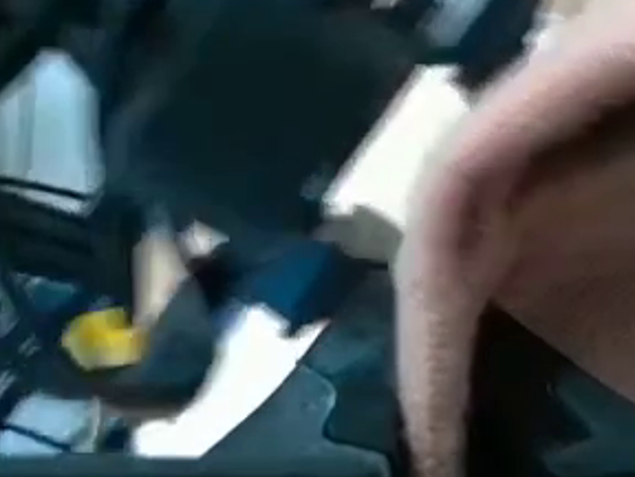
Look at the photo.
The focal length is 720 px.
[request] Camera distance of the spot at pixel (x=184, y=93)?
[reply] From the lens, the spot at pixel (x=184, y=93) is about 0.126m away.
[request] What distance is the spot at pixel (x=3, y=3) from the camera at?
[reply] The spot at pixel (x=3, y=3) lies at roughly 0.150m from the camera.
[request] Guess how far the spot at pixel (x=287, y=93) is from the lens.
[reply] From the look of it, the spot at pixel (x=287, y=93) is 0.130m from the camera.
